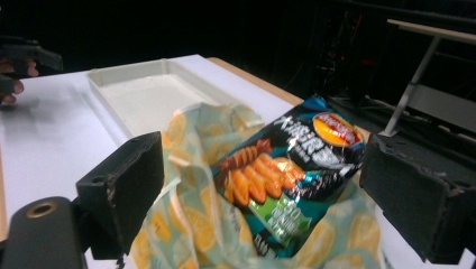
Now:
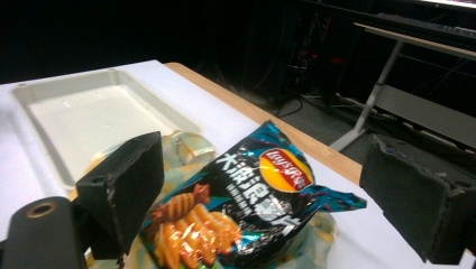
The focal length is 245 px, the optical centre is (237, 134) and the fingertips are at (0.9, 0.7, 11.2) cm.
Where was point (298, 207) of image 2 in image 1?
[351, 157]
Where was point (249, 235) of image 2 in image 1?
[311, 175]
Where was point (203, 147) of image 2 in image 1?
[254, 119]
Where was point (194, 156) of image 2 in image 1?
[246, 127]
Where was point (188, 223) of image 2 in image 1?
[254, 168]
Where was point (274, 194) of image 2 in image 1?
[328, 146]
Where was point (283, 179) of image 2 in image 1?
[336, 135]
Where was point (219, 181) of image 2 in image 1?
[279, 135]
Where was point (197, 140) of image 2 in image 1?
[248, 113]
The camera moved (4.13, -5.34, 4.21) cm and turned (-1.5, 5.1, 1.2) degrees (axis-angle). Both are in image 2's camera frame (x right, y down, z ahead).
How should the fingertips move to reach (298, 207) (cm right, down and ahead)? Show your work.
In image 1: (351, 157)
Lens distortion: small
With the camera's turn undone = (351, 157) rotated by (1.5, -5.1, -1.2) degrees = (326, 148)
Shift in y = 148 - 207 = -59 px
Pixels from centre = 148 - 134 = 14 px
Depth = (focal length * move down - pixels from centre * move ahead) / shift = (245 * (-5.34) - 14 * 4.21) / (-59) = (-1308.3 - 58.94) / (-59) = -1367.24 / (-59) = 23.2 cm
Right of the camera = (x - centre x) * depth / focal length = (298 - 237) * 23.2 / 245 = 5.8 cm
Down from the camera = (y - centre y) * depth / focal length = (207 - 134) * 23.2 / 245 = 6.9 cm
From the fingertips = (right, down, depth) - fingertips = (5.8, 6.9, 23.2) - (0.9, 0.7, 11.2) = (4.9, 6.2, 12.0) cm
Between the fingers? no
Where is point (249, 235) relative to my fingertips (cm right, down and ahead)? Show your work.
In image 1: (311, 175)
Lens distortion: small
With the camera's turn undone = (311, 175) rotated by (1.5, -5.1, -1.2) degrees = (288, 166)
Shift in y = 166 - 235 = -69 px
Pixels from centre = 166 - 134 = 32 px
Depth = (focal length * move down - pixels from centre * move ahead) / shift = (245 * (-5.34) - 32 * 4.21) / (-69) = (-1308.3 - 134.72) / (-69) = -1443.02 / (-69) = 20.9 cm
Right of the camera = (x - centre x) * depth / focal length = (249 - 237) * 20.9 / 245 = 1.0 cm
Down from the camera = (y - centre y) * depth / focal length = (235 - 134) * 20.9 / 245 = 8.6 cm
From the fingertips = (right, down, depth) - fingertips = (1.0, 8.6, 20.9) - (0.9, 0.7, 11.2) = (0.1, 7.9, 9.7) cm
Between the fingers? no
